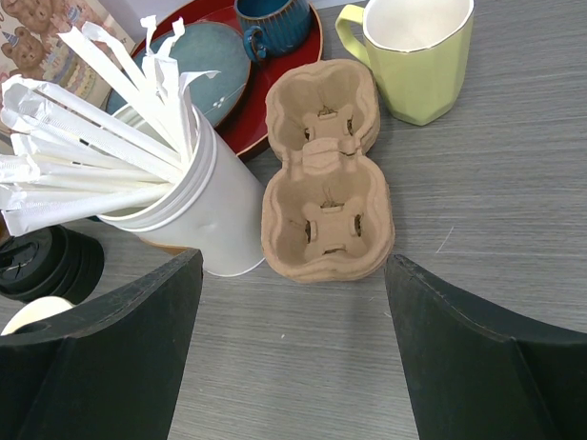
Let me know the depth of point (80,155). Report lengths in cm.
26.1 centimetres
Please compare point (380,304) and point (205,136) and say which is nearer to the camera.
point (205,136)
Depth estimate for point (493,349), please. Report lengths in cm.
6.8 centimetres
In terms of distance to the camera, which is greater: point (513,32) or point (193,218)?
point (513,32)
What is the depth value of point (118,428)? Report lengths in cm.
8.4 centimetres
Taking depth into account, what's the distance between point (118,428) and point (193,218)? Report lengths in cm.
19.8 centimetres
